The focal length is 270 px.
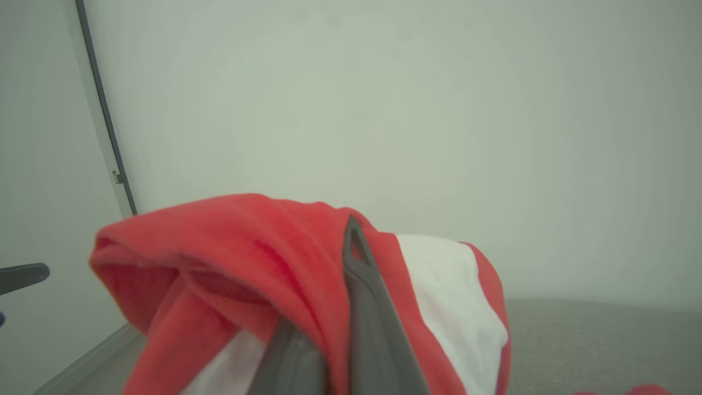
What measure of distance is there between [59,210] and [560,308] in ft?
3.391

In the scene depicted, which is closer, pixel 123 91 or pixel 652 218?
pixel 652 218

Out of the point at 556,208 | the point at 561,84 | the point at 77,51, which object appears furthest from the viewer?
the point at 77,51

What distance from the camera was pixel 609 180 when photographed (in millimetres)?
403

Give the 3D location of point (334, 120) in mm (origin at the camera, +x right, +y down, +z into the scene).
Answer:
(-31, -184, 512)

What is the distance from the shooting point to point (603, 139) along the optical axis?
1.269ft

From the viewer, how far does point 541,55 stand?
37.6 centimetres

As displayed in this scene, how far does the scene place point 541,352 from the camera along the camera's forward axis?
0.345 m

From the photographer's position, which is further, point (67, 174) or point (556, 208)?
point (67, 174)

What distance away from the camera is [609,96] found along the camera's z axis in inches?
14.46

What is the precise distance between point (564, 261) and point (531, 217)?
0.102 meters

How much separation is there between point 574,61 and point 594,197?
208 millimetres

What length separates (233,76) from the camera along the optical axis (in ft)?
1.776

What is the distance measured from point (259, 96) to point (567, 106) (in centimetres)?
53.3

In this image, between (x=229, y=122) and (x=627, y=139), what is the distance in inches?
27.91

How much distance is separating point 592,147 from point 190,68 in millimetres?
756

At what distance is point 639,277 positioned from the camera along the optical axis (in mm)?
432

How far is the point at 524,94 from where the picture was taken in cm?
40.0

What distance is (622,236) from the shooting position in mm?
421

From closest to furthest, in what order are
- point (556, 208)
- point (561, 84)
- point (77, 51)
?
point (561, 84)
point (556, 208)
point (77, 51)

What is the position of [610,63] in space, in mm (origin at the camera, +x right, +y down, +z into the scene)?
(361, -214, 353)

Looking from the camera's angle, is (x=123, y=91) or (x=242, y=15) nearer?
(x=242, y=15)

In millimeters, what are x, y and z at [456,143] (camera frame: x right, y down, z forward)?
(179, -127, 457)
